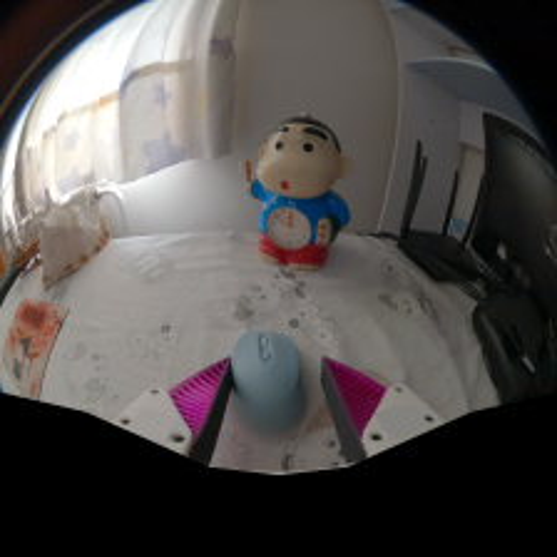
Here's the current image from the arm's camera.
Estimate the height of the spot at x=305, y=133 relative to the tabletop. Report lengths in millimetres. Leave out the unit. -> 190
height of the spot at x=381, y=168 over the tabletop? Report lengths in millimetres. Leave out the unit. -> 125
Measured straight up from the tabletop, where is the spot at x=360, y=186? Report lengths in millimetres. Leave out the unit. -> 58
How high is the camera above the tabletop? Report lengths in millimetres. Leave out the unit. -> 192
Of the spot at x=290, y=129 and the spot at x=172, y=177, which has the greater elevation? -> spot at x=290, y=129
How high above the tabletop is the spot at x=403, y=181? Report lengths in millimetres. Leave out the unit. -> 107
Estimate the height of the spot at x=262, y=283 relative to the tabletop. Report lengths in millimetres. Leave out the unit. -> 0
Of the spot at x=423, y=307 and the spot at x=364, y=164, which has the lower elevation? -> spot at x=423, y=307
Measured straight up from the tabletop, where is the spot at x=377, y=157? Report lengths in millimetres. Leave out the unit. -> 155
